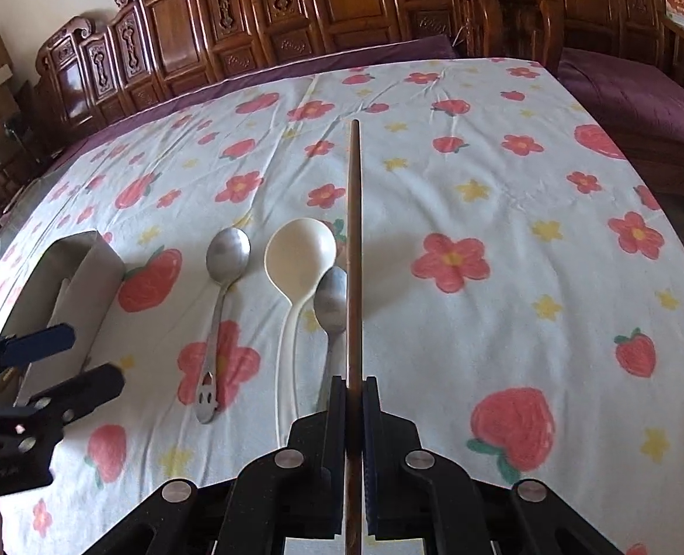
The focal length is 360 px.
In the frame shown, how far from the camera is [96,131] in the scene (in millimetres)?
1381

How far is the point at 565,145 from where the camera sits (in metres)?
0.315

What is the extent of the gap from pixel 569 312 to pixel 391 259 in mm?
131

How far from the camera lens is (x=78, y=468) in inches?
7.79

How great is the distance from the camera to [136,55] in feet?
3.736

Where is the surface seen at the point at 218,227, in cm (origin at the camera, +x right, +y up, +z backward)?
(-12.1, 5.0, -33.7)

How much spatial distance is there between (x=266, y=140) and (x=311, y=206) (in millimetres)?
175

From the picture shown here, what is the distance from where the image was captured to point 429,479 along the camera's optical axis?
6.7cm

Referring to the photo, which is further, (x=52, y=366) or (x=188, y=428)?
(x=52, y=366)

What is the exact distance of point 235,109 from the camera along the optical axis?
0.558 meters

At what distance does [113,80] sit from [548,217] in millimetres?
1770

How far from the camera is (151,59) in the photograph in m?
1.149

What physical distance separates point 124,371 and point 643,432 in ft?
1.216

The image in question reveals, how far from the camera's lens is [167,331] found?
0.871ft

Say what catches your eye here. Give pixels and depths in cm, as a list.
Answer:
- desk (530, 316): 20.6 cm
- metal tray (80, 279): 27.0 cm

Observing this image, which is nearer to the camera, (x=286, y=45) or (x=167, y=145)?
(x=167, y=145)

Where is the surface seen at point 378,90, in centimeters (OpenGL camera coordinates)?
(5.2, 27.6, -47.7)

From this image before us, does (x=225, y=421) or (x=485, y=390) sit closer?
(x=485, y=390)
